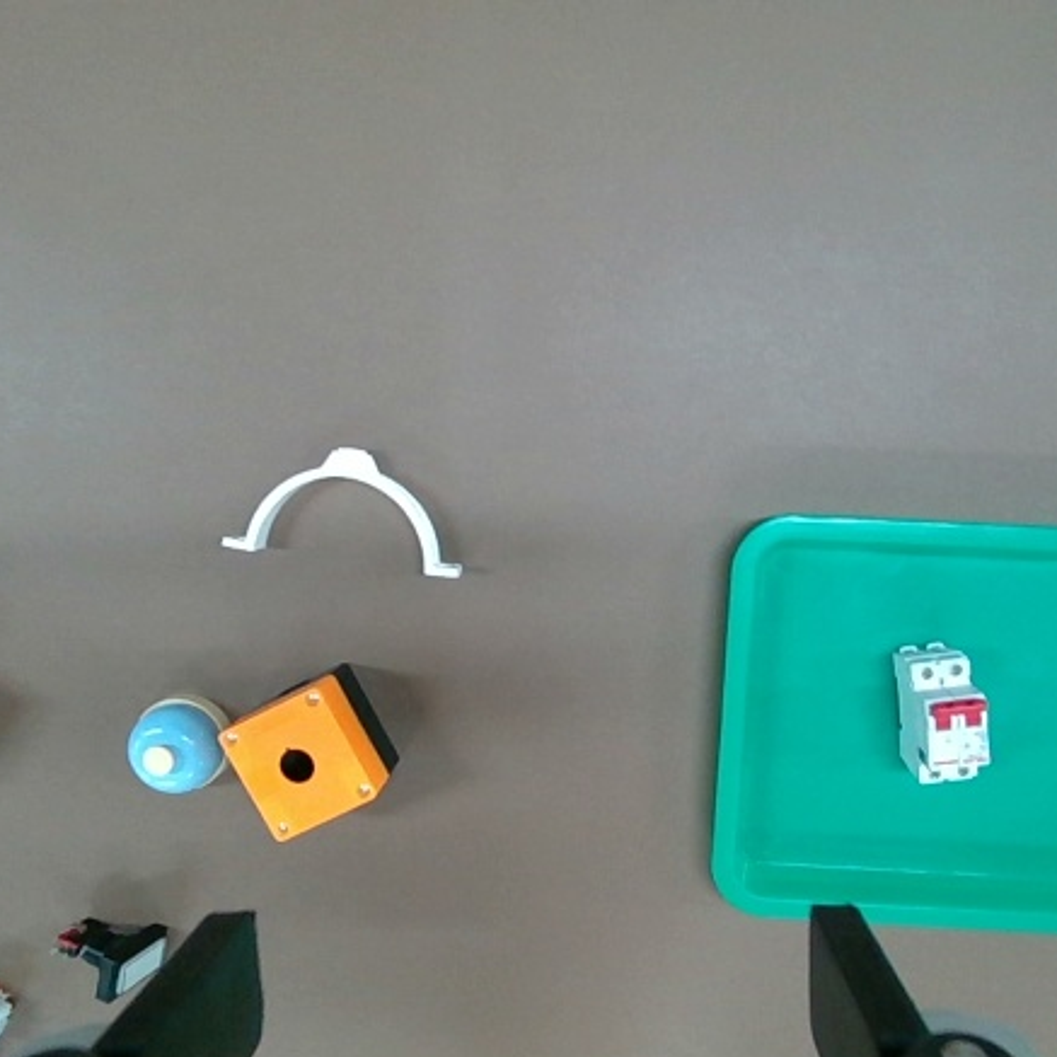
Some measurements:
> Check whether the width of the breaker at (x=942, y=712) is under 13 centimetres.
yes
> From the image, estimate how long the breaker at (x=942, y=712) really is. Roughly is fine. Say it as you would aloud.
nine centimetres
